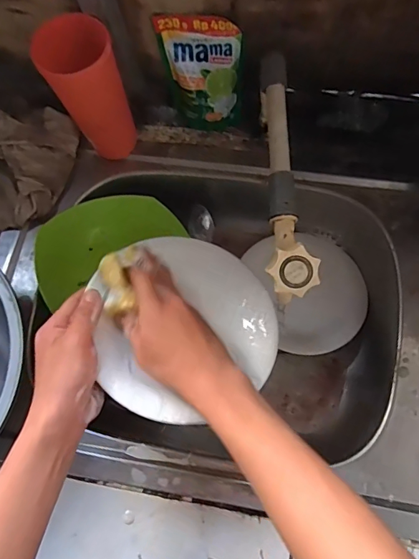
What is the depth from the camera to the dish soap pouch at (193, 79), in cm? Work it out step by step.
Edge pixels: (196, 14), (196, 128)
Real size parallel to the image plane ≈ 15.3 cm
Size in pixels = 128 - 14 = 114 px
Focal length ≈ 440 px
Depth = focal length × real size / size in pixels = 440 × 15.3 / 114 = 59.1 cm
